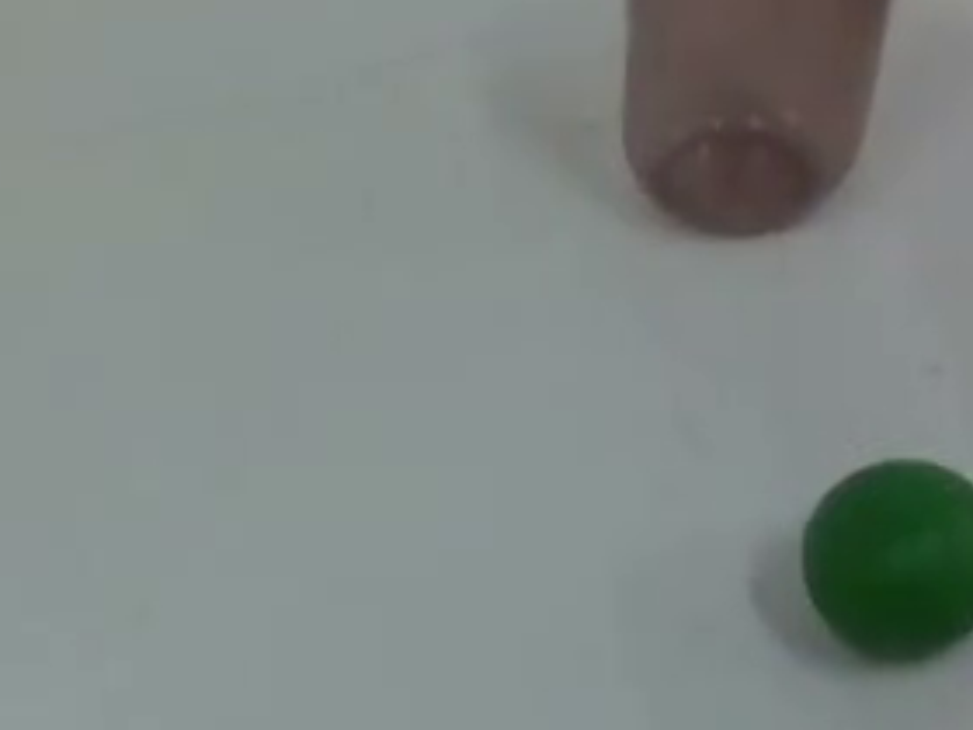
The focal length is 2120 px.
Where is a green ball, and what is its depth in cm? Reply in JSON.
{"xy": [905, 561], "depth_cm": 46.8}
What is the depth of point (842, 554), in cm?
47.6
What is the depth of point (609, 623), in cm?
50.5
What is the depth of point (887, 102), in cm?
62.1
